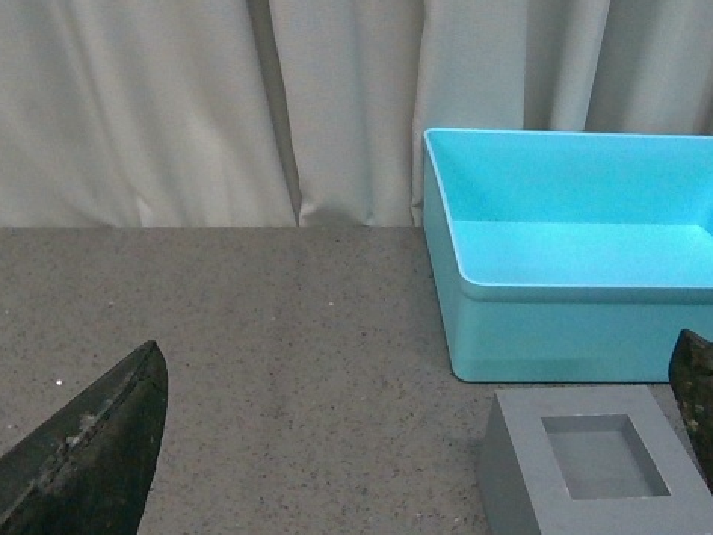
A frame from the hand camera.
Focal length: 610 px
- distance from camera to point 130,65: 52.8 centimeters
- distance from camera to point 147,413: 8.9 centimeters
- distance from camera to point 120,358: 46.7 centimeters
